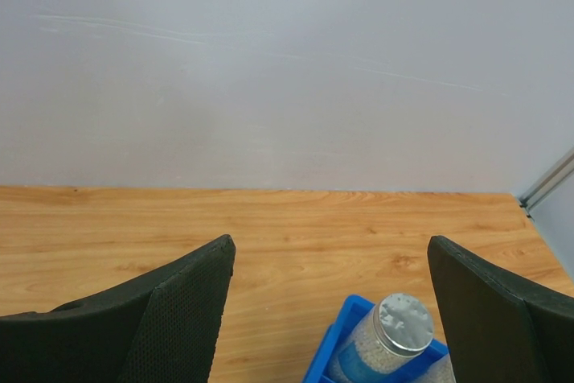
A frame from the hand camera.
The distance from the fingertips to the grey-lidded jar seen at (389, 338) is 19 centimetres.
To line the gripper up with the blue tray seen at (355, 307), it needs to move 2 centimetres to the right.
Depth-wise, along the approach, the blue tray lies in front of the fingers by 8 centimetres.
